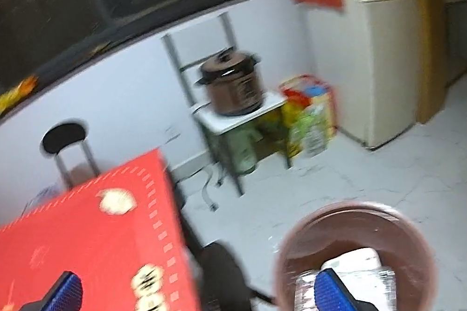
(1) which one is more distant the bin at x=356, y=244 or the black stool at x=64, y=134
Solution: The black stool.
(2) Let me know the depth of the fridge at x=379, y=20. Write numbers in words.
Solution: Ninety-three centimetres.
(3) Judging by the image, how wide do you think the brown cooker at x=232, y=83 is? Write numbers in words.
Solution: Twenty-six centimetres.
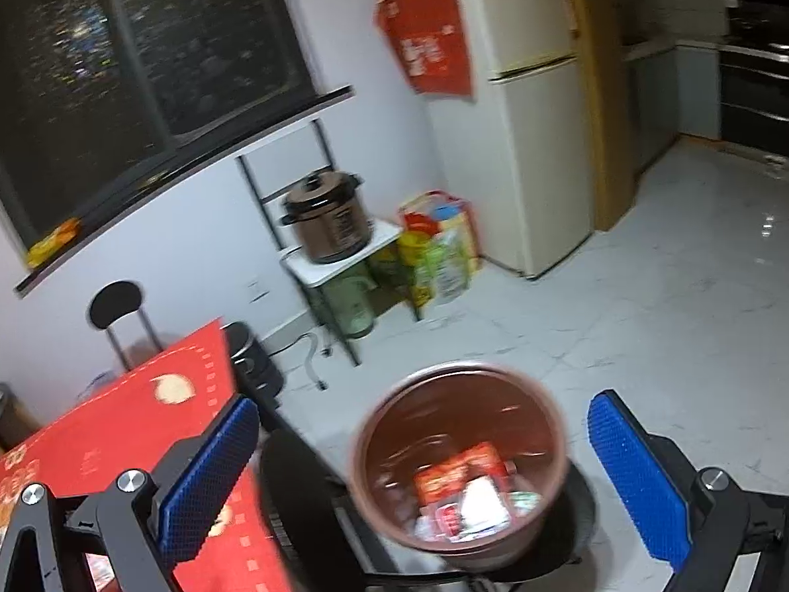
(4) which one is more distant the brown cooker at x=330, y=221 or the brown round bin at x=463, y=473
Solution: The brown cooker.
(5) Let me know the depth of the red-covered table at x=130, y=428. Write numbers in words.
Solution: Fifty-three centimetres.
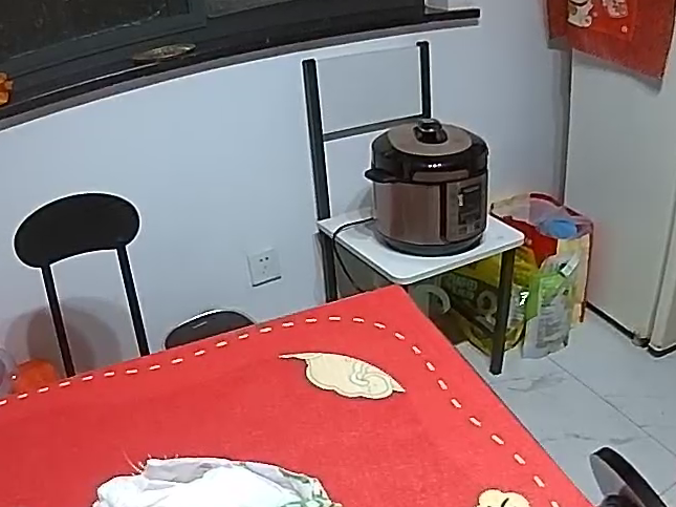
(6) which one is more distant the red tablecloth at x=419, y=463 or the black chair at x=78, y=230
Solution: The black chair.
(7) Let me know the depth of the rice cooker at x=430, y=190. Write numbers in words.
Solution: One hundred thirty-six centimetres.
